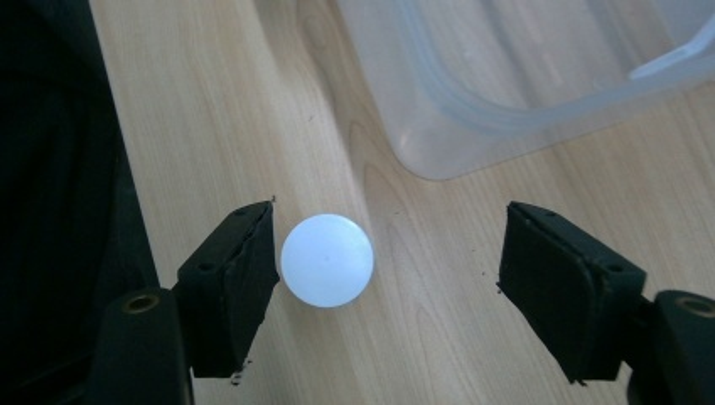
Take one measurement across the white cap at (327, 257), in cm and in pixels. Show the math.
True size ≈ 4.0 cm
Opposite edges: (327, 213), (327, 307)
Apparent size = 307 - 213 = 94 px
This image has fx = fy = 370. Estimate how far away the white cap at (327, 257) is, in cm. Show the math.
Depth = focal length × true size / apparent size = 370 × 4.0 / 94 = 15.7 cm
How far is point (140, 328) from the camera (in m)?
0.060
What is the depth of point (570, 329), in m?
0.074
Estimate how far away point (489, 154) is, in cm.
22.8
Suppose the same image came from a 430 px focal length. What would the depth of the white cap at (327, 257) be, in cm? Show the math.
Depth = focal length × true size / apparent size = 430 × 4.0 / 94 = 18.3 cm
